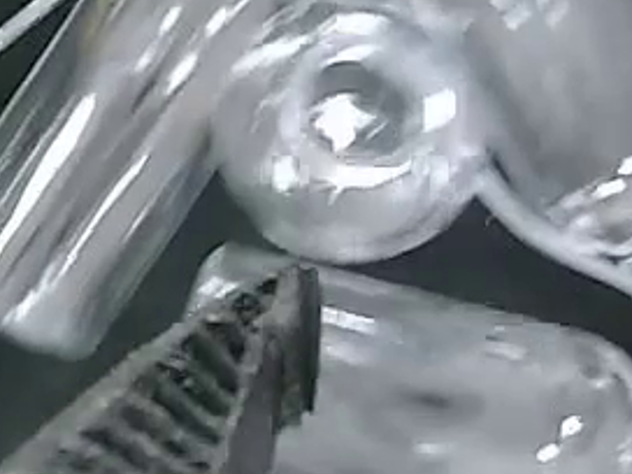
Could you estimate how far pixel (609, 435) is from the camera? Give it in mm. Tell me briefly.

Its depth is about 226 millimetres.

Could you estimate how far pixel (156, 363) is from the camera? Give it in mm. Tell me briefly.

Its depth is about 115 millimetres.

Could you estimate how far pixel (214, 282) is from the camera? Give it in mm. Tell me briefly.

Its depth is about 233 millimetres.

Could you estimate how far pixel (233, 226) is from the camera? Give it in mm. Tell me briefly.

Its depth is about 239 millimetres.

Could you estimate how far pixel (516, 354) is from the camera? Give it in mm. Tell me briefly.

Its depth is about 227 millimetres.

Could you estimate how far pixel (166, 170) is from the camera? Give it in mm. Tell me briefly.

Its depth is about 218 millimetres.

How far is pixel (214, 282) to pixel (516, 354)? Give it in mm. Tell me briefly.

It's about 67 millimetres.

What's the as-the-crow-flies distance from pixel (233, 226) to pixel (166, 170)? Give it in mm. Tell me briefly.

Straight line: 26 millimetres.

